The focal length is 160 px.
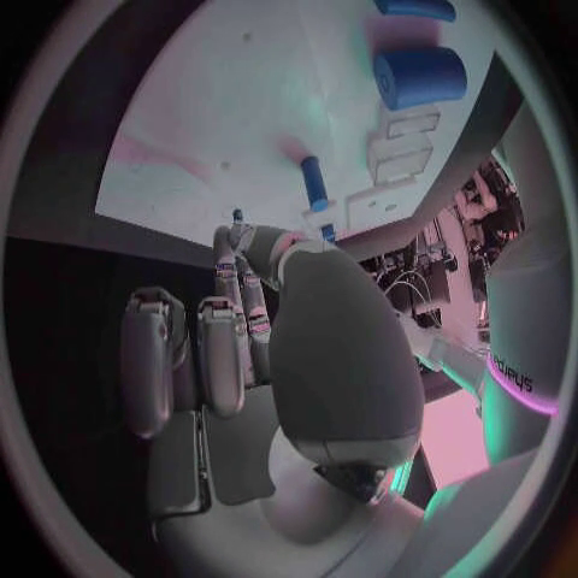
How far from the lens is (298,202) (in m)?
0.201

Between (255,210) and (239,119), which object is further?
(255,210)

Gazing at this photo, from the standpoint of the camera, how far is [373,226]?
333mm

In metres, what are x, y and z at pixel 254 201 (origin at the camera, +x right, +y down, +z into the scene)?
(-0.037, -0.083, 0.181)

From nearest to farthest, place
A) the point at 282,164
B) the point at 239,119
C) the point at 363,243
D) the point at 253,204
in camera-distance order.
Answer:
the point at 239,119 → the point at 282,164 → the point at 253,204 → the point at 363,243

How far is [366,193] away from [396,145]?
3.57 inches

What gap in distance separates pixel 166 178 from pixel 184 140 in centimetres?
5.1

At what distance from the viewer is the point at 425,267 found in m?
1.174

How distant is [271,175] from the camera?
0.468 ft

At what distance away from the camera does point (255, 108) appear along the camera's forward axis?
8.0cm

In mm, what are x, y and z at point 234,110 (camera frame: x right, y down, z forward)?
(-33, -91, 76)

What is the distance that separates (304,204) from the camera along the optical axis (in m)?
0.207

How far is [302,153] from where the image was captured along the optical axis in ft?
0.406

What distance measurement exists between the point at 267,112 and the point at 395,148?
121mm

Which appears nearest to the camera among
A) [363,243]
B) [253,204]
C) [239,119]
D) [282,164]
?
[239,119]

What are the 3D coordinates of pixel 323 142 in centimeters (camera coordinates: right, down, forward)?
(3.3, -10.1, 11.7)

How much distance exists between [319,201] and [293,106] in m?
0.061

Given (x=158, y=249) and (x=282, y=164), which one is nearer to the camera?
(x=282, y=164)

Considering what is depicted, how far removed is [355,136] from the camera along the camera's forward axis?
0.116 meters

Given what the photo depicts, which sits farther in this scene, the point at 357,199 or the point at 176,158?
the point at 357,199

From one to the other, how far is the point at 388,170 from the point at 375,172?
0.016 metres

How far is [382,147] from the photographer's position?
0.116 meters

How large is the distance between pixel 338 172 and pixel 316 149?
48 millimetres
